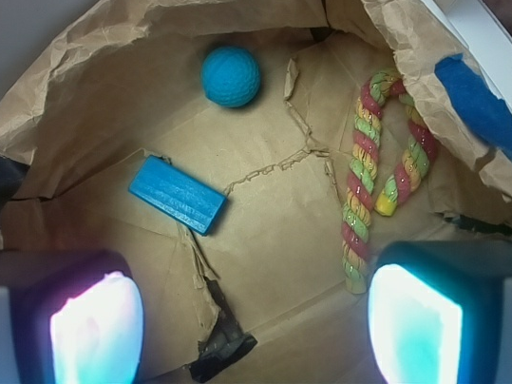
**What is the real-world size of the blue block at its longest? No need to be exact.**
6 centimetres

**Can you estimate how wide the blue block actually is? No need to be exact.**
3 centimetres

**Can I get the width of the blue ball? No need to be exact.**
4 centimetres

